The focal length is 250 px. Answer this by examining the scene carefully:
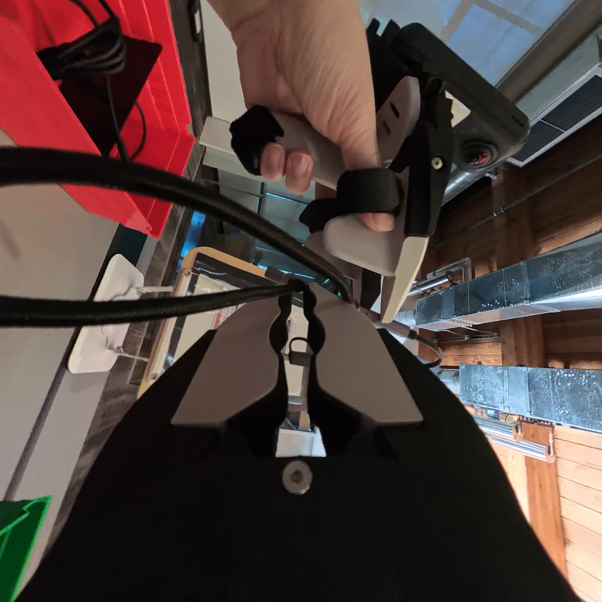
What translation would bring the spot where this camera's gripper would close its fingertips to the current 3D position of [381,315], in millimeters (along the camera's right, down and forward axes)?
(53, 16, 18)

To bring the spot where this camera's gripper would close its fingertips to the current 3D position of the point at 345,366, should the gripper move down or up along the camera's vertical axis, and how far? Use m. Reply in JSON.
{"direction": "down", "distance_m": 0.027}

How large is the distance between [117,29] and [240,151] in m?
0.19

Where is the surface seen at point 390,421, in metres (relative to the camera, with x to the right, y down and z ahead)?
(0.023, 0.031, 0.064)

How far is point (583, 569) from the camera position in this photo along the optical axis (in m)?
1.67

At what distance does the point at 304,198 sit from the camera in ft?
14.70

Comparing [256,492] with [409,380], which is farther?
[409,380]

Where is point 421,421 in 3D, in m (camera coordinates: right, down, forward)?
(0.031, 0.031, 0.064)

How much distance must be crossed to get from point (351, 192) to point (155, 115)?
45.8 centimetres

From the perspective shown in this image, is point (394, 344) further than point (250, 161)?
No

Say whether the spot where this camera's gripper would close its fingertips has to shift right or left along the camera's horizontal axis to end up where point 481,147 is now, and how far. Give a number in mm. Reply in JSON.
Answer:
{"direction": "right", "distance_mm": 132}

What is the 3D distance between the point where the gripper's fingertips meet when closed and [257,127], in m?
0.10

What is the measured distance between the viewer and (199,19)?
2177mm

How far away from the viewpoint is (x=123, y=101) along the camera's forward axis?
292 millimetres

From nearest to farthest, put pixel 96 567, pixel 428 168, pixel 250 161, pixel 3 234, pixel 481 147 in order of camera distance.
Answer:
pixel 96 567, pixel 428 168, pixel 250 161, pixel 481 147, pixel 3 234

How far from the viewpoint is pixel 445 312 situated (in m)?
2.37

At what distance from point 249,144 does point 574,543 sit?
3041 millimetres

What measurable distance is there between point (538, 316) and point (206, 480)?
9.879 ft

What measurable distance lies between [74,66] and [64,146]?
0.07 metres

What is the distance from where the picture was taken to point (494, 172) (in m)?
2.60

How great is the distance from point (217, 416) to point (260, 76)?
0.523 ft

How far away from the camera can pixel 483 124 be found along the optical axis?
0.554 feet

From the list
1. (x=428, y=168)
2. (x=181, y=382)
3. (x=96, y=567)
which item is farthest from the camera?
(x=428, y=168)

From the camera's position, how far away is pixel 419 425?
0.209 ft

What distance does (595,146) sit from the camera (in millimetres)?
2108

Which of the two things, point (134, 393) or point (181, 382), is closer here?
point (181, 382)

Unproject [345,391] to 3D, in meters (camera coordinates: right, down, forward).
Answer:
(0.013, 0.026, 0.072)
